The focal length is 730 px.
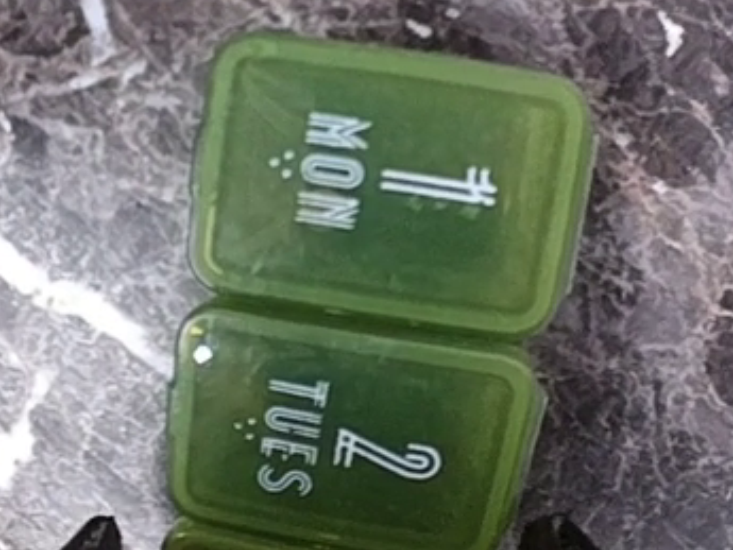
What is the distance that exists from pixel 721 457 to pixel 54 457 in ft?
0.349

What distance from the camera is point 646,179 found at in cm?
9.6

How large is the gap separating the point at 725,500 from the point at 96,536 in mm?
95

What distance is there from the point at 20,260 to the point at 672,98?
98mm

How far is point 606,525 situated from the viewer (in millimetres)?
108

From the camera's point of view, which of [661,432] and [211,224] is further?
[661,432]

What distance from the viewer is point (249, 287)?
77mm

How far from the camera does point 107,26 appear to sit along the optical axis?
94 mm

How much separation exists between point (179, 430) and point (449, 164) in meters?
0.042

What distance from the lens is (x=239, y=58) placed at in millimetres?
72

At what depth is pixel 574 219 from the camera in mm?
75

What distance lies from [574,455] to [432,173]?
5.5 cm

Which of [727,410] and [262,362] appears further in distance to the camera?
[727,410]

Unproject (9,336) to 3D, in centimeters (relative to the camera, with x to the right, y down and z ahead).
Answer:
(-5.6, 1.1, 10.5)

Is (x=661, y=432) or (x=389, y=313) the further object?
(x=661, y=432)

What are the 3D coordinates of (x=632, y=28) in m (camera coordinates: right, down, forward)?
(0.037, -0.033, 0.091)

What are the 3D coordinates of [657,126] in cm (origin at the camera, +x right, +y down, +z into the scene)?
(4.1, -2.0, 9.4)

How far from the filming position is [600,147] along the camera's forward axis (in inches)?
3.75

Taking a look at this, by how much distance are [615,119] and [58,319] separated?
86mm

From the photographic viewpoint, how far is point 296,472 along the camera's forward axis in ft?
0.262

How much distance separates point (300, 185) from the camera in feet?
0.241
